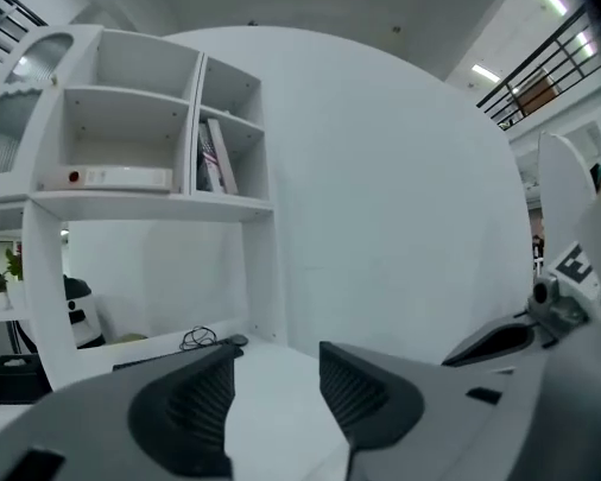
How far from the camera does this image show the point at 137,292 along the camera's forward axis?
0.816m

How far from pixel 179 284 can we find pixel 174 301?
11.3 cm

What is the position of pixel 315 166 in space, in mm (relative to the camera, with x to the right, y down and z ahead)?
(79, -372, 890)

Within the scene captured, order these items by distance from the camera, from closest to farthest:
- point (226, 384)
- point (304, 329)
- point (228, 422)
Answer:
point (226, 384) → point (228, 422) → point (304, 329)

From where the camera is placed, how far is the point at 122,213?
38.1cm

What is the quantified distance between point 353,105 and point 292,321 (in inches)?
44.46

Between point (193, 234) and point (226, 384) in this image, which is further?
point (193, 234)

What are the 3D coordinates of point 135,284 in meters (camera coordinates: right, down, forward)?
(-1.015, 0.252, 0.819)

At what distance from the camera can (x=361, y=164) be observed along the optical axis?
790 millimetres

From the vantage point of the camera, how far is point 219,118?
0.526 metres

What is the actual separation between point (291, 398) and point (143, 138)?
0.970m

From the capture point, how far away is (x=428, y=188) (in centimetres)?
64.9

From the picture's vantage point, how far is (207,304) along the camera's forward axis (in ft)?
2.824

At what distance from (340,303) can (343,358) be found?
84.0cm

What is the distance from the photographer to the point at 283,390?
1.192 ft

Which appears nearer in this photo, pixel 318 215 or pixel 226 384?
pixel 226 384

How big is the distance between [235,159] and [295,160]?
305 mm

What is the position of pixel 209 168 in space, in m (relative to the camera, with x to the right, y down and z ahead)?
(-0.273, -0.231, 0.497)

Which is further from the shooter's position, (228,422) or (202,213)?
(202,213)

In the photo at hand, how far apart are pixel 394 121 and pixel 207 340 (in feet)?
3.989

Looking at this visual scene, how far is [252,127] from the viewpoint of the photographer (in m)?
0.622

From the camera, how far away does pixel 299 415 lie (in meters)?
0.279

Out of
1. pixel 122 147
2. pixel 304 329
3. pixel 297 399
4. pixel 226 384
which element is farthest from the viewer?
pixel 304 329
